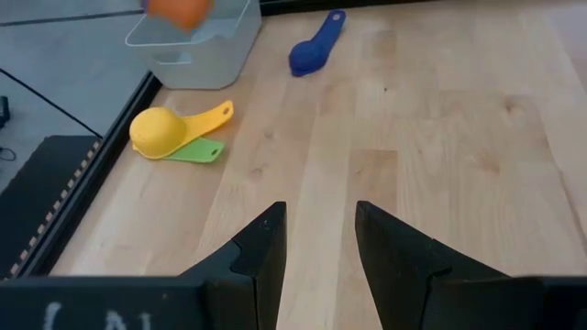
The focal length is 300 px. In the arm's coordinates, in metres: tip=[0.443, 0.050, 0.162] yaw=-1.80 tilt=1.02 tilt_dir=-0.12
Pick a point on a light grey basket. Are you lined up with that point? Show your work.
Light grey basket: at (194, 60)
Going straight down, the gripper lands at: (347, 315)
Error right in the picture ≈ -0.160 m
Error up in the picture ≈ 0.294 m
Picture right, in the arm's axes = (cos(yaw), sin(yaw)) = (cos(-1.80), sin(-1.80)) = (-0.227, -0.974)
Picture up, in the arm's axes = (-sin(yaw), cos(yaw)) = (0.974, -0.227)
Move = error right * picture right + error up * picture up = -0.160 * (-0.227, -0.974) + 0.294 * (0.974, -0.227) = (0.323, 0.089) m
Goal = tip + move = (0.443, 0.050) + (0.323, 0.089) = (0.766, 0.139) m
Length of the move = sqrt(0.323^2 + 0.089^2) = 0.335 m
Lined up (within 0.02 m)? 0.335 >= 0.02, so no
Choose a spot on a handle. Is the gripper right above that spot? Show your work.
Handle: at (325, 38)
Going straight down, the gripper lands at: (347, 315)
Error right in the picture ≈ 0.008 m, ignoring height (the point only appears left of the landing spot because of the viewpoint)
Error up in the picture ≈ 0.353 m
Picture right, in the arm's axes = (cos(yaw), sin(yaw)) = (cos(-1.80), sin(-1.80)) = (-0.227, -0.974)
Picture up, in the arm's axes = (-sin(yaw), cos(yaw)) = (0.974, -0.227)
Move = error right * picture right + error up * picture up = 0.008 * (-0.227, -0.974) + 0.353 * (0.974, -0.227) = (0.342, -0.088) m
Goal = tip + move = (0.443, 0.050) + (0.342, -0.088) = (0.785, -0.038) m
Length of the move = sqrt(0.342^2 + (-0.088)^2) = 0.353 m
Lined up (within 0.02 m)? 0.353 >= 0.02, so no
